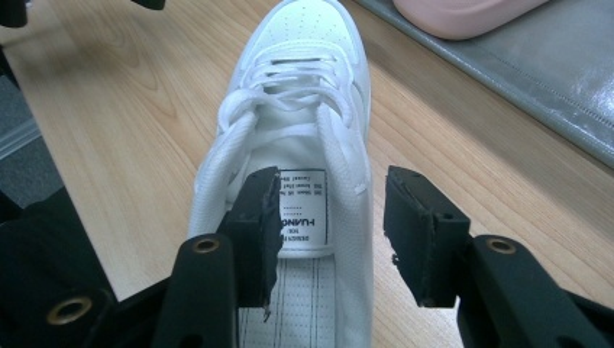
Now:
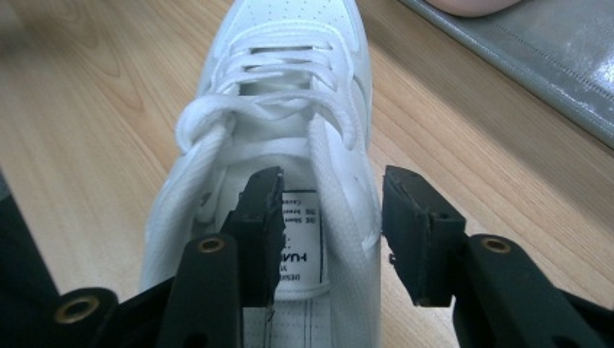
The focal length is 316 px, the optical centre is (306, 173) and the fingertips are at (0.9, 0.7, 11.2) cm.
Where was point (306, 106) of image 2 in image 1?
[315, 101]
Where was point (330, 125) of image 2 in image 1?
[333, 110]
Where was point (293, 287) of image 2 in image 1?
[303, 247]
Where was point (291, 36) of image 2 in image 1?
[304, 52]
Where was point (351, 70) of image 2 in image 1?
[351, 77]
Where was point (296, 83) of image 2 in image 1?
[307, 85]
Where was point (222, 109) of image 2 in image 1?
[252, 98]
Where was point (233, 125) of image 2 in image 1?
[258, 116]
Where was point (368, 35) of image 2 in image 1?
[368, 54]
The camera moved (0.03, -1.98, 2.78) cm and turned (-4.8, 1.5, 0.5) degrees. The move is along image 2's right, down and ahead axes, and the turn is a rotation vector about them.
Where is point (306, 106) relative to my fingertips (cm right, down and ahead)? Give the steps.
Same point in image 1: (315, 101)
Lens distortion: small
With the camera's turn undone = (315, 101) rotated by (4.8, -1.5, -0.5) degrees = (306, 73)
Parallax in y = 73 - 106 = -33 px
Pixels from centre = 73 - 173 = -100 px
Depth = (focal length * move down - pixels from centre * move ahead) / parallax = (316 * (-1.98) - (-100) * 2.78) / (-33) = (-625.68 - (-278)) / (-33) = -347.68 / (-33) = 10.5 cm
Right of the camera = (x - centre x) * depth / focal length = (306 - 306) * 10.5 / 316 = 0.0 cm
Down from the camera = (y - centre y) * depth / focal length = (106 - 173) * 10.5 / 316 = -2.2 cm
Offset = (right, down, depth) - fingertips = (0.0, -2.2, 10.5) - (0.9, 0.7, 11.2) = (-0.9, -2.9, -0.7) cm
Would closing now pinch that exact spot? no
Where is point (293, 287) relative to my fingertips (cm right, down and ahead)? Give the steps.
Same point in image 1: (303, 247)
Lens distortion: small
With the camera's turn undone = (303, 247) rotated by (4.8, -1.5, -0.5) degrees = (295, 220)
Parallax in y = 220 - 287 = -67 px
Pixels from centre = 220 - 173 = 47 px
Depth = (focal length * move down - pixels from centre * move ahead) / parallax = (316 * (-1.98) - 47 * 2.78) / (-67) = (-625.68 - 130.66) / (-67) = -756.34 / (-67) = 11.3 cm
Right of the camera = (x - centre x) * depth / focal length = (293 - 306) * 11.3 / 316 = -0.5 cm
Down from the camera = (y - centre y) * depth / focal length = (287 - 173) * 11.3 / 316 = 4.1 cm
Offset = (right, down, depth) - fingertips = (-0.5, 4.1, 11.3) - (0.9, 0.7, 11.2) = (-1.4, 3.4, 0.1) cm
Would closing now pinch that exact spot? no
